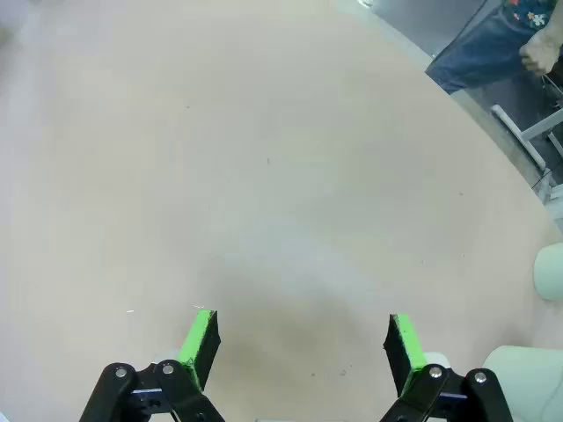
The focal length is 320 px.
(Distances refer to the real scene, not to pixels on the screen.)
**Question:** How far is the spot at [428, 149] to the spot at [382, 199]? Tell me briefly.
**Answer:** I get 8.2 centimeters.

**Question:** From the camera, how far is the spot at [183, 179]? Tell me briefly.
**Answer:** Depth: 26.4 centimeters.

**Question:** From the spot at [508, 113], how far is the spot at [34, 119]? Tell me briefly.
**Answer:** approx 208.3 centimeters

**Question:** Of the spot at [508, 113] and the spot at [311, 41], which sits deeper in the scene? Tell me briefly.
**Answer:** I think the spot at [508, 113].

